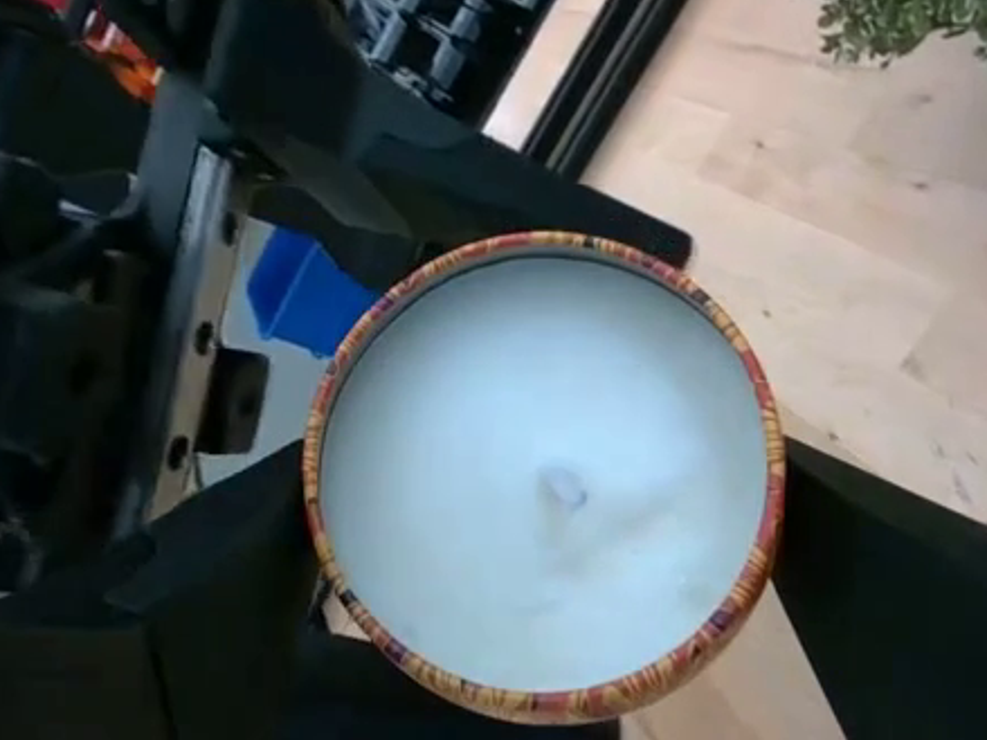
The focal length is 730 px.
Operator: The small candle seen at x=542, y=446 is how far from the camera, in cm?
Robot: 9 cm, roughly.
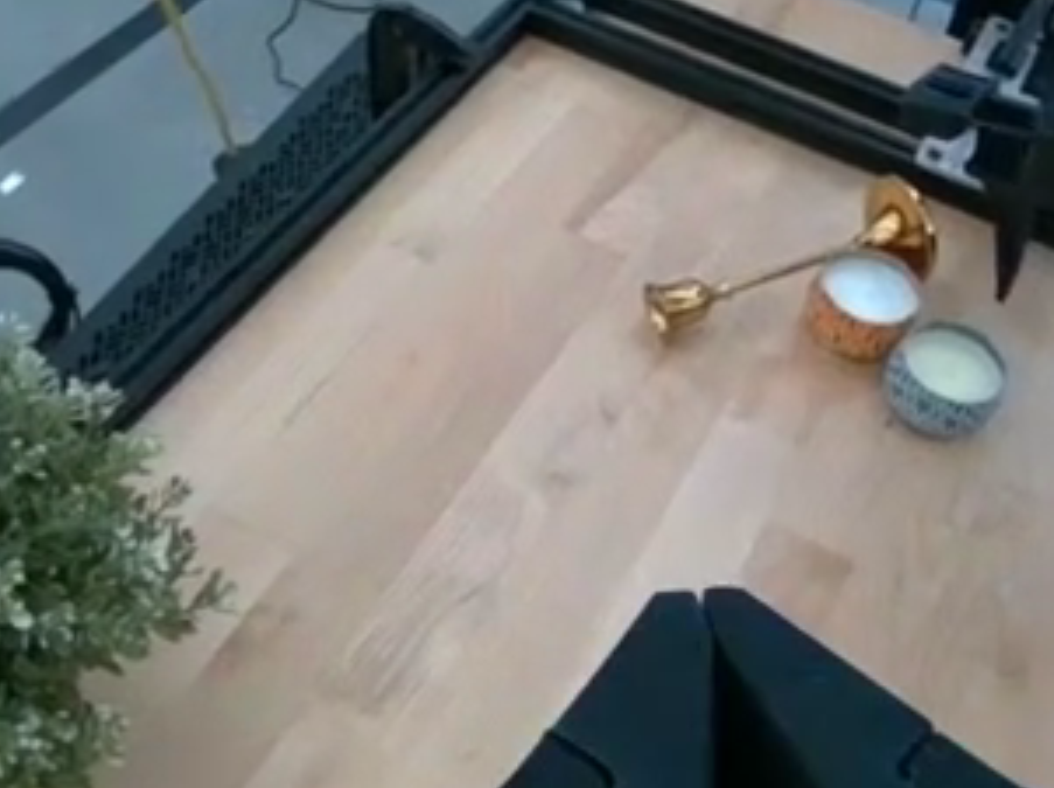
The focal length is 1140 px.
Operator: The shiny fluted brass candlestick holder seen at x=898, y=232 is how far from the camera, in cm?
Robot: 65 cm, roughly.
